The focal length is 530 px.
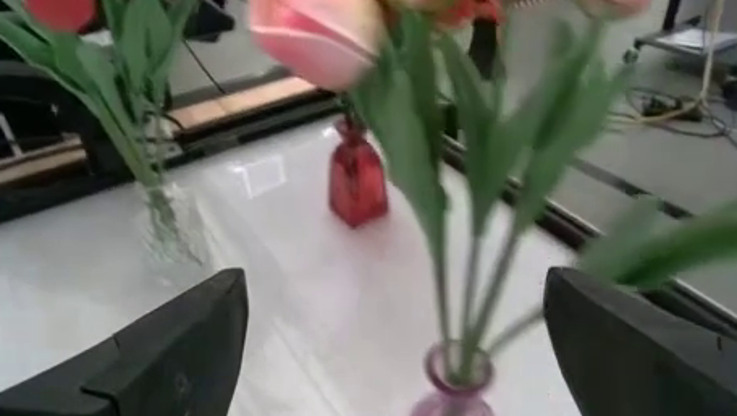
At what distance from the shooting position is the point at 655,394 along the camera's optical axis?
75 mm

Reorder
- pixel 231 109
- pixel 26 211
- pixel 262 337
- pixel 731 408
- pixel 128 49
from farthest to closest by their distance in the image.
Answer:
pixel 231 109, pixel 26 211, pixel 262 337, pixel 128 49, pixel 731 408

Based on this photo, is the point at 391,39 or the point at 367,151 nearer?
the point at 391,39

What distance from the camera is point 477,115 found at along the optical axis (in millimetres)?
230

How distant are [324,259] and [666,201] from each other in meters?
1.87

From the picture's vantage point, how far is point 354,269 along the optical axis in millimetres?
526

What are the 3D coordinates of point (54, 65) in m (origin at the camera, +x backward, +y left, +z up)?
(-0.359, 0.224, 0.101)

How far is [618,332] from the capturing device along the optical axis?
0.270 feet

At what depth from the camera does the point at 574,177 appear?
7.177ft

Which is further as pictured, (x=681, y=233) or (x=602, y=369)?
(x=681, y=233)

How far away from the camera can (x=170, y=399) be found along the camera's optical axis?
0.07 m

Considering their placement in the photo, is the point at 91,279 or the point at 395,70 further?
the point at 91,279

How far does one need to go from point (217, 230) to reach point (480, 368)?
1.257 feet

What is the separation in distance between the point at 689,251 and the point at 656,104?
2.86 m

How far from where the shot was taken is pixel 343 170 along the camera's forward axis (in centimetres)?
55.2

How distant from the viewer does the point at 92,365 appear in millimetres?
64

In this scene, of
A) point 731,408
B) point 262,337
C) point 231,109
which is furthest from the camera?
point 231,109

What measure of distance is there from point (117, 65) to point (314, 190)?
308 millimetres

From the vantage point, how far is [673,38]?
3.01m

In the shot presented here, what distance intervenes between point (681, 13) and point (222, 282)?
12.614 ft

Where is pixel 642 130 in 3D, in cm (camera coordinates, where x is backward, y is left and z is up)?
(-246.3, -126.9, 36.1)

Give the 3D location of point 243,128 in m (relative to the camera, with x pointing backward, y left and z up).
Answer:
(-0.750, 0.182, 0.115)
